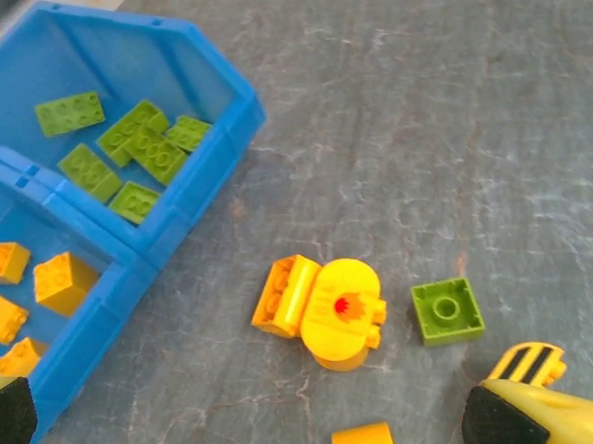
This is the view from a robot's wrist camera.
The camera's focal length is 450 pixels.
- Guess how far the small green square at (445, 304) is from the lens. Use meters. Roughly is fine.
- Approx. 0.26 m.
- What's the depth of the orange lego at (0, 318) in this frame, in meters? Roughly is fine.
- Approx. 0.36 m.
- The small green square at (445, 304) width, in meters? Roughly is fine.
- Approx. 0.03 m.
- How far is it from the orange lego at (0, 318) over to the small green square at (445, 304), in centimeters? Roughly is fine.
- Approx. 33 cm.
